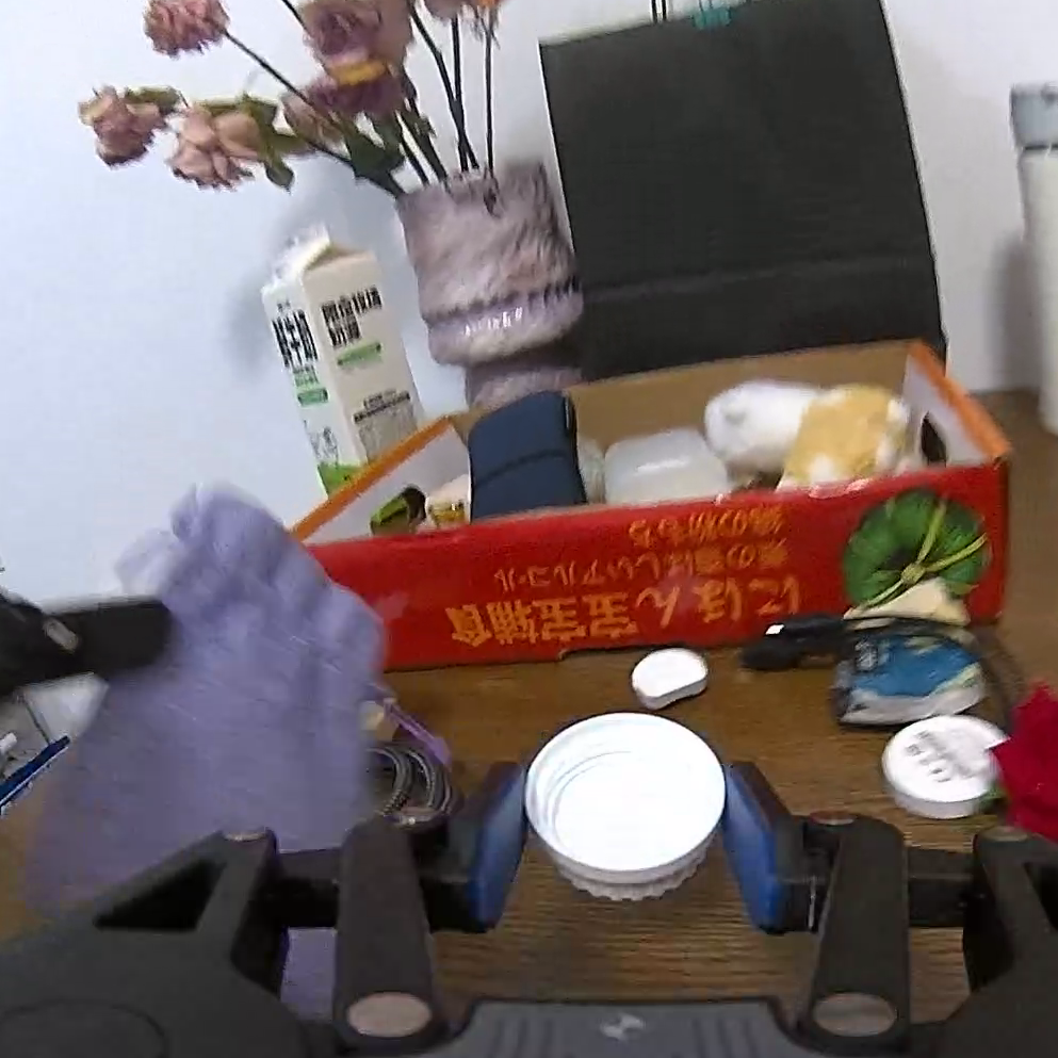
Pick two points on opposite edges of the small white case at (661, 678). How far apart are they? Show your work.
Physical span ≈ 3.0 cm
Endpoints: (631, 690), (706, 662)
Span in the image = √((706 − 631)² + (690 − 662)²) = 80 px
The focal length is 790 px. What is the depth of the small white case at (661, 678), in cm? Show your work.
Distance = focal length × physical span / span in the image = 790 × 3.0 / 80 = 29.6 cm
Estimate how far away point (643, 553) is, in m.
0.306
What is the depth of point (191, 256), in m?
0.743
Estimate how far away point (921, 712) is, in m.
0.241
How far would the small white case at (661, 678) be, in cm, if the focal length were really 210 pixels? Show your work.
Distance = focal length × physical span / span in the image = 210 × 3.0 / 80 = 7.9 cm
